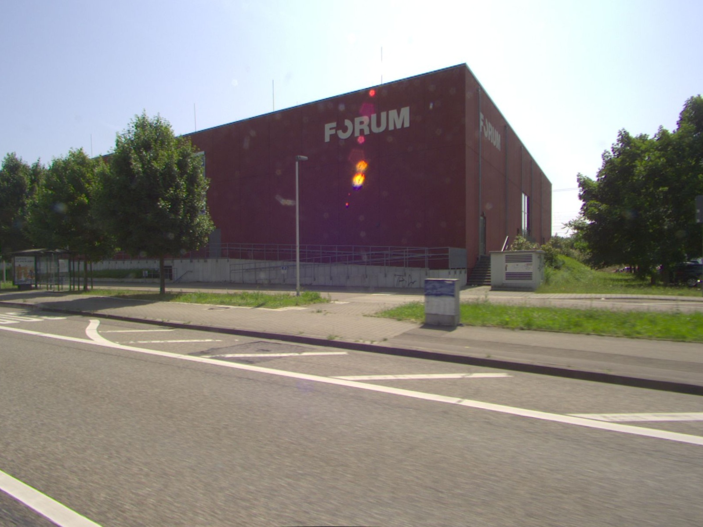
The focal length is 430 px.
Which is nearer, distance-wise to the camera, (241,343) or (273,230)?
(241,343)

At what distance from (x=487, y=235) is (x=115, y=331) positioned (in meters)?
23.9

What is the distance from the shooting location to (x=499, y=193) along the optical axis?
32.6 metres

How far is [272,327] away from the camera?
10.9 metres

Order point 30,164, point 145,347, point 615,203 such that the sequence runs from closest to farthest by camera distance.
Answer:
point 145,347 → point 615,203 → point 30,164

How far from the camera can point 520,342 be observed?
8637 mm

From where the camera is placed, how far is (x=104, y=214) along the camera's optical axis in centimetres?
1970

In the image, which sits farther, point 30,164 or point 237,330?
point 30,164

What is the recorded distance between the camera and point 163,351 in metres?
8.19

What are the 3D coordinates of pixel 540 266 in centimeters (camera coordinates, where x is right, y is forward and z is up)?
(892, 2102, -15)

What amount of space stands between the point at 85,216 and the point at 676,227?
3057 centimetres

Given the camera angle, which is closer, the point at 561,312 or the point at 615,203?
the point at 561,312

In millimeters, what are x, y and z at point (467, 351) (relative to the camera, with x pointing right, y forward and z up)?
(2097, 7962, -1543)

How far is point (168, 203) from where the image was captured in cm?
1896

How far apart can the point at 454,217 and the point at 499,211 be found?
9048 mm

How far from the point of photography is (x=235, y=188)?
33.7 m

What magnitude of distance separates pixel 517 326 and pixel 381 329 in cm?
304

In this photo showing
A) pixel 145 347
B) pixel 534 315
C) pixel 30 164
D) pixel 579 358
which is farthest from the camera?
pixel 30 164

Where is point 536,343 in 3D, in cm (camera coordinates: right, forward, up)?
(354, 849, -149)

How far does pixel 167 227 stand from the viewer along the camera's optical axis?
18579mm

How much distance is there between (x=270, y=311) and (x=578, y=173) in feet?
69.7

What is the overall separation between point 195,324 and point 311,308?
419 cm

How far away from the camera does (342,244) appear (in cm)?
2890
